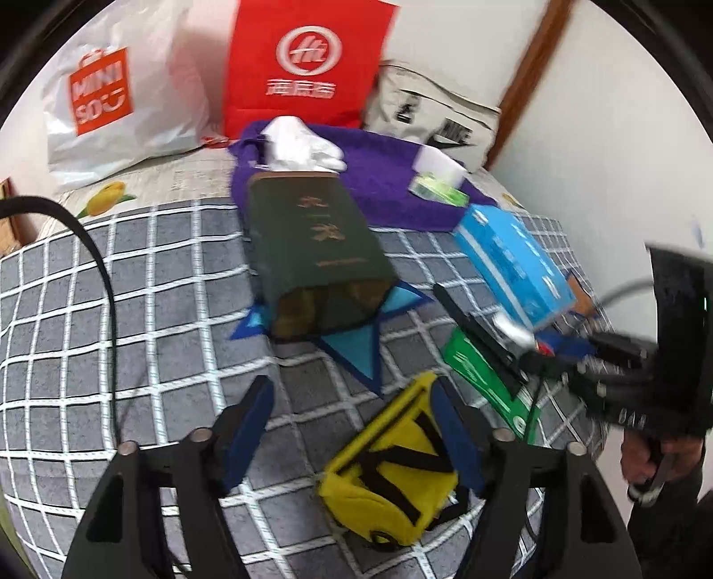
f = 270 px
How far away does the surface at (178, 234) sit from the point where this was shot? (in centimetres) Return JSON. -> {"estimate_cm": 19.7}
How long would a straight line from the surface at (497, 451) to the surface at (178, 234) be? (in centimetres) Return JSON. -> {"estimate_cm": 25.8}
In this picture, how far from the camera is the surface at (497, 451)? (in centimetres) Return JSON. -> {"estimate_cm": 6.5}
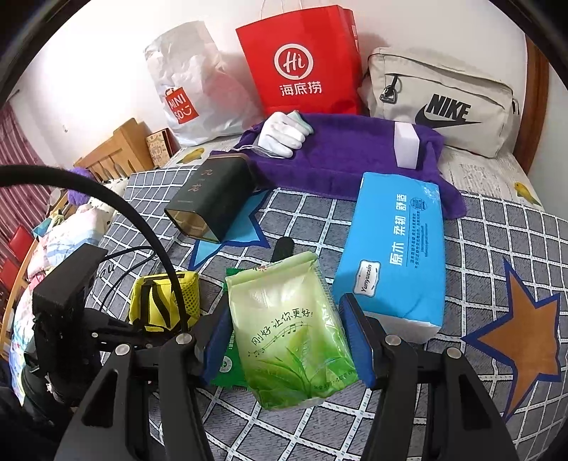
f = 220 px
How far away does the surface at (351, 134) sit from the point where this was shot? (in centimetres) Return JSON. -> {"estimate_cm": 37.7}
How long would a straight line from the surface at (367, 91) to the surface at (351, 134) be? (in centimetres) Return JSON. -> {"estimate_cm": 11.5}
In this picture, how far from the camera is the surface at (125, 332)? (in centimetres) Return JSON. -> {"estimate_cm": 16.4}
